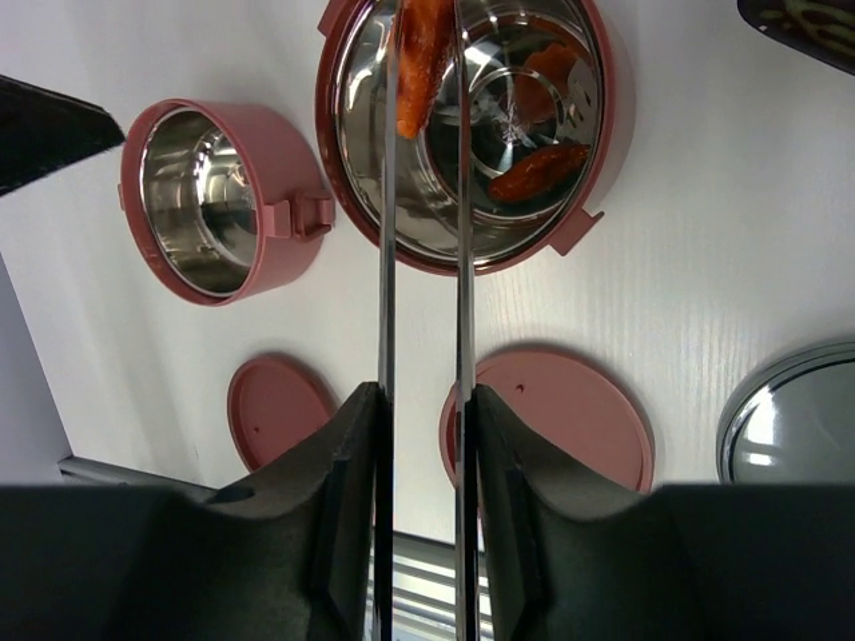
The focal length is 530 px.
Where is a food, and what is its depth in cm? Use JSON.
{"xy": [541, 170], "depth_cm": 28.9}
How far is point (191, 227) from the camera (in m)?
0.43
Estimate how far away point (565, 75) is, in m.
0.28
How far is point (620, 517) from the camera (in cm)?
4.0
